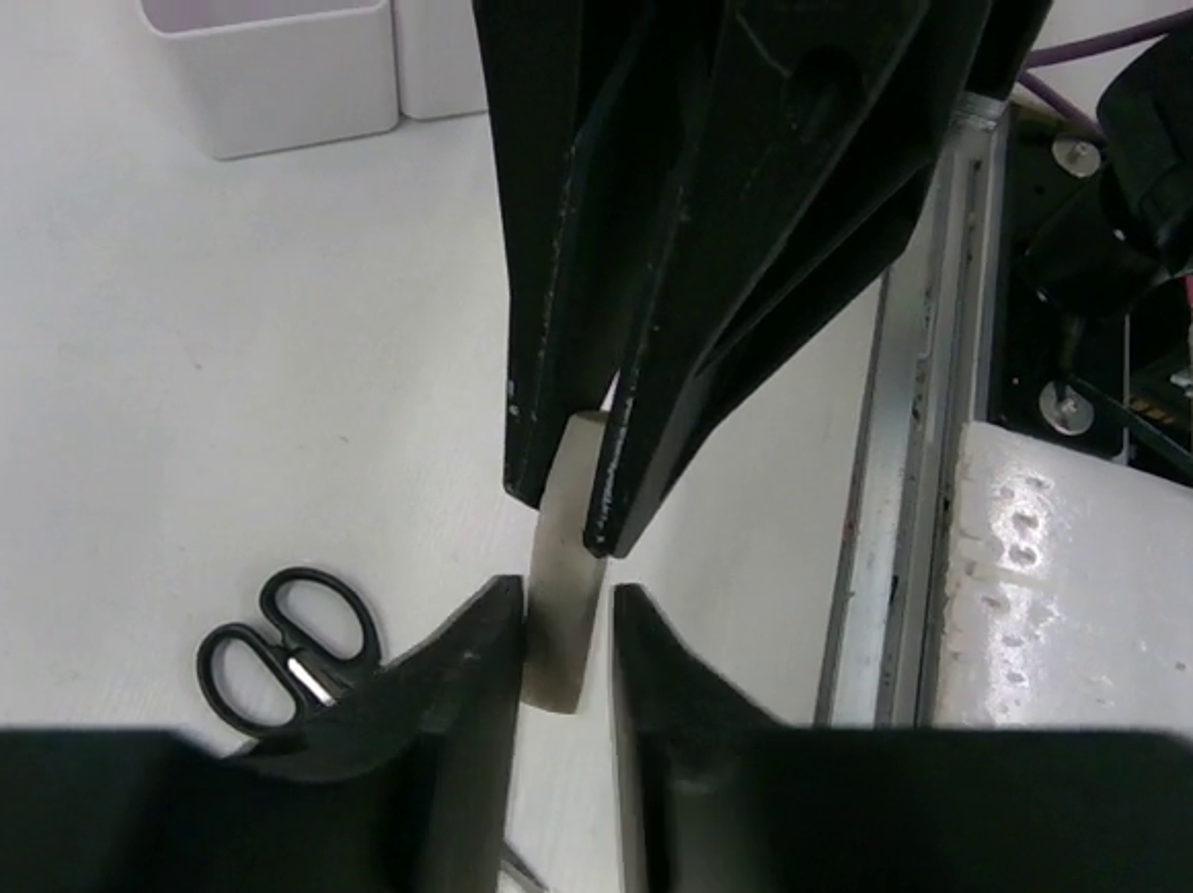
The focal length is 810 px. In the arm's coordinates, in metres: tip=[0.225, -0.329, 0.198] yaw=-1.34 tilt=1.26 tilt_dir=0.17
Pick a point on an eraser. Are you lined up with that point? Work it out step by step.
Eraser: pixel (559, 627)
Where the gripper would land if lowered straight down: (566, 596)
Offset right in the picture: about -0.002 m
Offset up in the picture: about -0.008 m
Picture right, in the arm's axes = (cos(yaw), sin(yaw)) = (cos(-1.34), sin(-1.34)) = (0.229, -0.973)
Picture up, in the arm's axes = (-sin(yaw), cos(yaw)) = (0.973, 0.229)
Move = offset right * picture right + offset up * picture up = -0.002 * (0.229, -0.973) + (-0.008) * (0.973, 0.229) = (-0.008, 0.000) m
Goal = tip + move = (0.225, -0.329) + (-0.008, 0.000) = (0.217, -0.329) m
Length of the move = sqrt((-0.008)^2 + 0.000^2) = 0.008 m
Lined up (within 0.02 m)? 0.008 < 0.02, so yes
